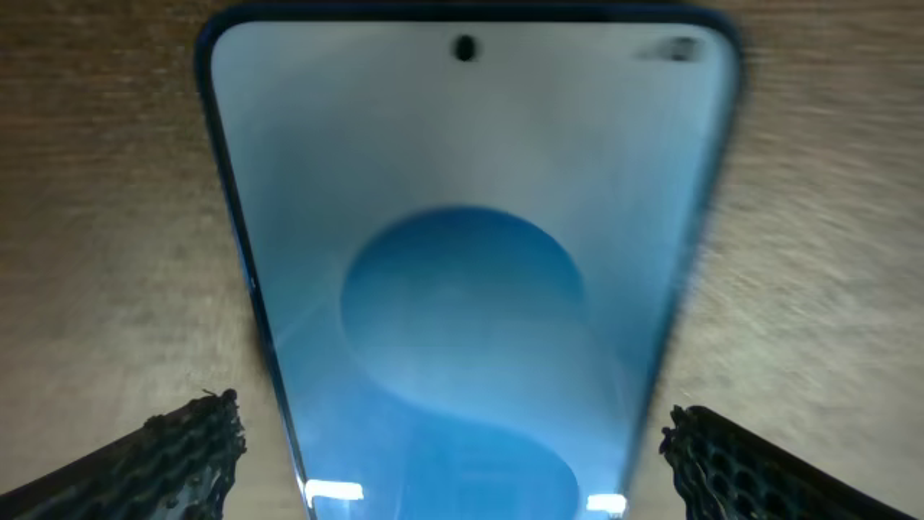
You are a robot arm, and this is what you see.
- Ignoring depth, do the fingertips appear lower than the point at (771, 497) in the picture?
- no
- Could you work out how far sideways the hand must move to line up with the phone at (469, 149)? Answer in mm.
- right: 2mm
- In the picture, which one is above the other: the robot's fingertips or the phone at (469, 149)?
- the phone at (469, 149)
